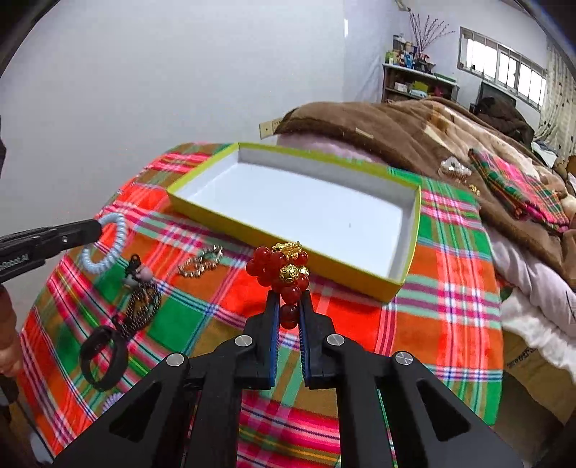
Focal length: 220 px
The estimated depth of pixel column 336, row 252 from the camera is 8.1 in.
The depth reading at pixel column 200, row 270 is 7.9 in.
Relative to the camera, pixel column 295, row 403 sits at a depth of 4.8 in.
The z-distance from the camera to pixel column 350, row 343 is 2.8 in.
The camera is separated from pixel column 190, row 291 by 7.3 in.
